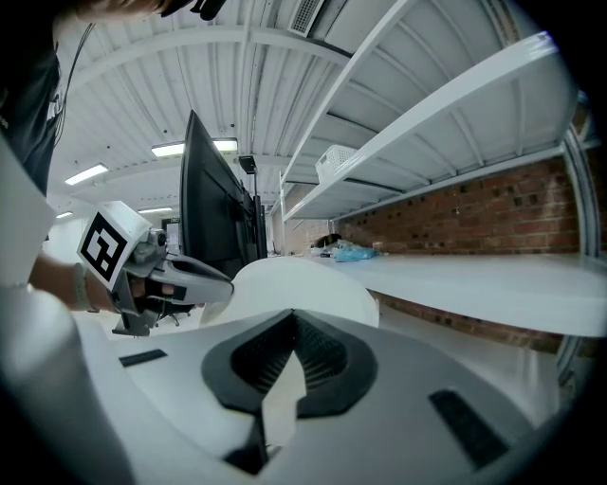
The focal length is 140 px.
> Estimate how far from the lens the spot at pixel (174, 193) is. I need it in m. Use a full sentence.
Measured from the camera, the spot at pixel (174, 193) is 2.99 meters away.
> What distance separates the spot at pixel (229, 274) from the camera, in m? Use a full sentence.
The distance between the lens and the spot at pixel (229, 274) is 0.53 meters.
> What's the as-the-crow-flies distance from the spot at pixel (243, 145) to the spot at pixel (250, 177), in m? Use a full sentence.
The spot at pixel (243, 145) and the spot at pixel (250, 177) sit about 1.10 meters from each other.
